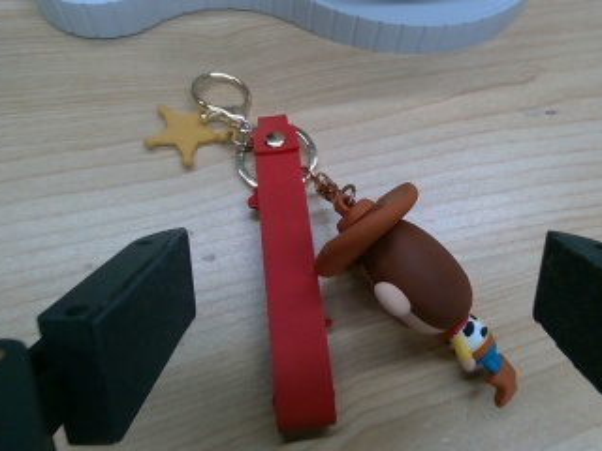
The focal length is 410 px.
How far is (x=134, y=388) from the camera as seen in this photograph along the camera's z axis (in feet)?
0.239

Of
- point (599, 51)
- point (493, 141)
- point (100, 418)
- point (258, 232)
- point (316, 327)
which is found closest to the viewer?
point (100, 418)

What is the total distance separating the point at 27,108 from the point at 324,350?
0.474 ft

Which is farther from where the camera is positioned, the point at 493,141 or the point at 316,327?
the point at 493,141

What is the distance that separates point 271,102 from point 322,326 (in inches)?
3.83

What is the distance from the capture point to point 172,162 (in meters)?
0.154

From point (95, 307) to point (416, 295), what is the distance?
0.252 ft

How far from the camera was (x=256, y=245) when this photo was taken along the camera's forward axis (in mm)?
141

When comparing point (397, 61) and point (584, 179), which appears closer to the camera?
point (584, 179)

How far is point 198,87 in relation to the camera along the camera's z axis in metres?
0.168

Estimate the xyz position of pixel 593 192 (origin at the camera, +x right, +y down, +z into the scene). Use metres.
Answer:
(0.120, -0.014, 0.159)

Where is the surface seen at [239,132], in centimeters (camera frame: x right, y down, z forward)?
(-2.3, -3.6, 15.8)

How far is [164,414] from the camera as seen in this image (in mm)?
117

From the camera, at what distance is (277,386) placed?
0.360 feet

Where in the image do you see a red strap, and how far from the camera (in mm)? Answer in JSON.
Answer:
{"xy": [290, 282], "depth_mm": 123}

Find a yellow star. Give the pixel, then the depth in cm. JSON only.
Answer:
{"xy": [183, 132], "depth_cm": 15.7}

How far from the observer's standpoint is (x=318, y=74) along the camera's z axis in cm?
17.8

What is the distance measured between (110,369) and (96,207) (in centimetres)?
9.2

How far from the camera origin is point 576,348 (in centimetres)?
8.0
